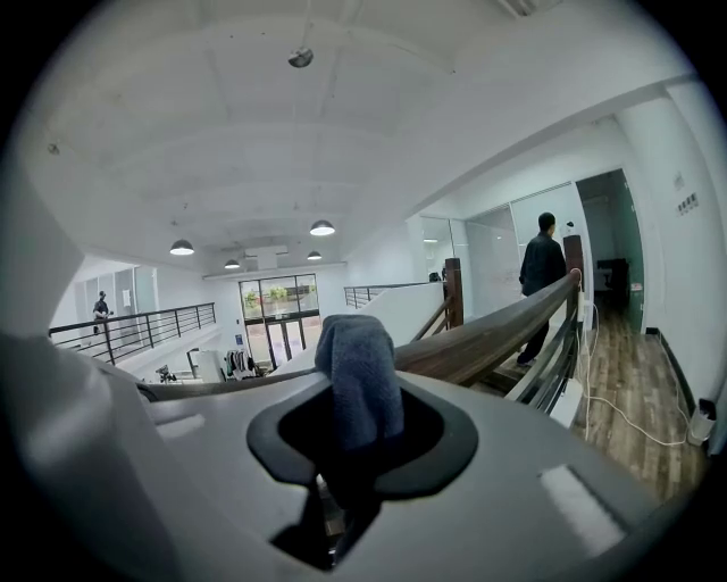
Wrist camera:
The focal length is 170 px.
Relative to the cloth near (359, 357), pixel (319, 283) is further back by 7.4 m.
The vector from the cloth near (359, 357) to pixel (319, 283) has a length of 7.7 m.
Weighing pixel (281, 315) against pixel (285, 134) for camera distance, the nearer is pixel (285, 134).
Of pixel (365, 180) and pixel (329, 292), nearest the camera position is pixel (365, 180).
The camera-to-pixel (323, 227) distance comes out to 3.2 m.
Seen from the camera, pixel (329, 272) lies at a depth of 7.7 m.
